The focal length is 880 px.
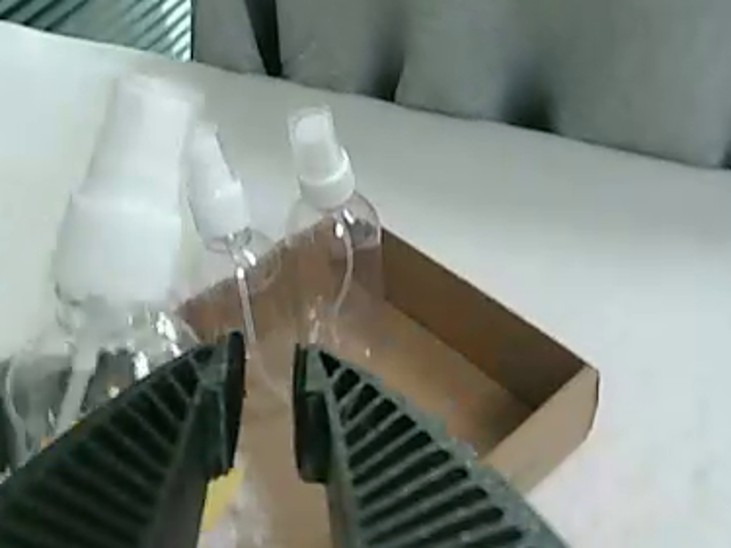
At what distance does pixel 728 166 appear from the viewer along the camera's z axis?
21.59 inches

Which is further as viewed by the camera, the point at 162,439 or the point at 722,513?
the point at 722,513

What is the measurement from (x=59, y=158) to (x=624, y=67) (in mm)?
373

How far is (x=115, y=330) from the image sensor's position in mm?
214

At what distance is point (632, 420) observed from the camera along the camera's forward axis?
42.7cm

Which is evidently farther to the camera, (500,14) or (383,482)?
(500,14)

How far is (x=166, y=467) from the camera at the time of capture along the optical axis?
10.3 centimetres

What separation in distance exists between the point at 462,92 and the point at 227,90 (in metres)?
0.181

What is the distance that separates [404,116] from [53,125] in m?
0.255

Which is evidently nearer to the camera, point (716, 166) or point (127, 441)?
point (127, 441)

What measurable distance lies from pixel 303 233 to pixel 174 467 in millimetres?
291

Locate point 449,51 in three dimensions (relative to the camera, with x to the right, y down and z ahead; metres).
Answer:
(0.054, -0.142, 0.559)

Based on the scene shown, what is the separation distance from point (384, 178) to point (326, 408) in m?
0.453

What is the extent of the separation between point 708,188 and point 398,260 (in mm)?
210

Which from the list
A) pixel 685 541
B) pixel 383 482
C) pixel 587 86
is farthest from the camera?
pixel 587 86

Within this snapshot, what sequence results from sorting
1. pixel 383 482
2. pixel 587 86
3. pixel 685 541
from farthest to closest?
pixel 587 86
pixel 685 541
pixel 383 482

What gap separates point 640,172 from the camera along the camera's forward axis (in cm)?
55.5

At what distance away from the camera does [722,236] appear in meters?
0.513

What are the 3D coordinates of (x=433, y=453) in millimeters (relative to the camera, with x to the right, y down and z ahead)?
(8, 21, 106)

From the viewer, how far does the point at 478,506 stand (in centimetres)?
9.6

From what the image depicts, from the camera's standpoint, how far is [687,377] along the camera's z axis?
1.458ft

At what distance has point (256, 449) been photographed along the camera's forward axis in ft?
1.377

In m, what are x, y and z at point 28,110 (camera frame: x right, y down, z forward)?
(-0.253, -0.122, 0.639)
